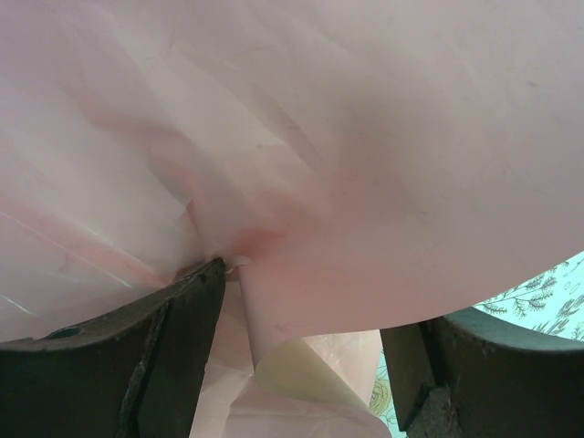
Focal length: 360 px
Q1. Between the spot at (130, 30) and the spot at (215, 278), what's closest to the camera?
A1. I'd say the spot at (130, 30).

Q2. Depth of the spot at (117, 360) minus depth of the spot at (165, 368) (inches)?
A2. Just about -1.0 in.

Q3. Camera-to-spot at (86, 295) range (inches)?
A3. It's roughly 5.2 in from the lens.

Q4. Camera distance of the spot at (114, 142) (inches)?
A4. The camera is 4.8 in from the spot at (114, 142).

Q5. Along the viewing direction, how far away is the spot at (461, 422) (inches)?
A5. Roughly 2.8 in from the viewpoint.

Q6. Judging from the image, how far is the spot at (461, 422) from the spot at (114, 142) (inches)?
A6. 5.0 in or so.

